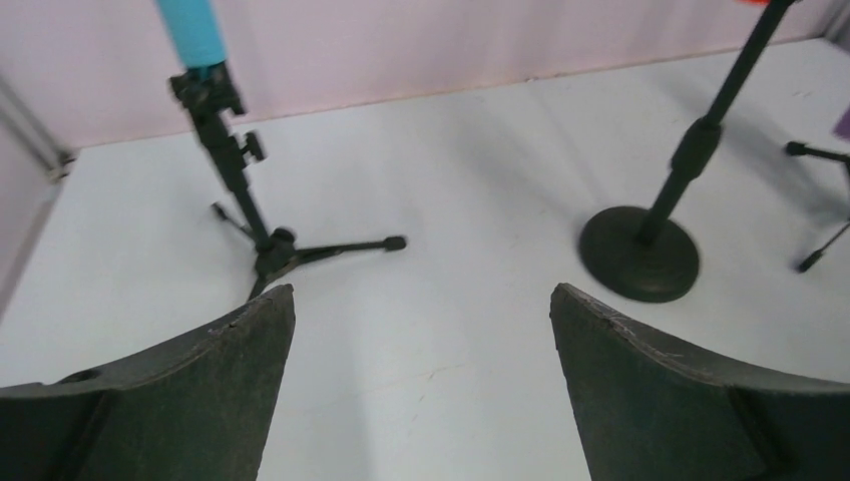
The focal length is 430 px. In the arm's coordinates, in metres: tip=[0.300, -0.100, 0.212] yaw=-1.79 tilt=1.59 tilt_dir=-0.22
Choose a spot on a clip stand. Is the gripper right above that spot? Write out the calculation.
Clip stand: at (201, 87)
Spot straight below the gripper: (437, 460)
Error right in the image ≈ -0.142 m
Error up in the image ≈ 0.170 m
Image right, in the arm's axes = (cos(yaw), sin(yaw)) = (cos(-1.79), sin(-1.79)) = (-0.217, -0.976)
Image up, in the arm's axes = (-sin(yaw), cos(yaw)) = (0.976, -0.217)
Move = error right × image right + error up × image up = -0.142 × (-0.217, -0.976) + 0.170 × (0.976, -0.217) = (0.197, 0.102) m
Goal = tip + move = (0.300, -0.100) + (0.197, 0.102) = (0.497, 0.002) m
Distance to move = √(0.197² + 0.102²) = 0.222 m
Lined up (within 0.02 m)? 0.222 ≥ 0.02, so no
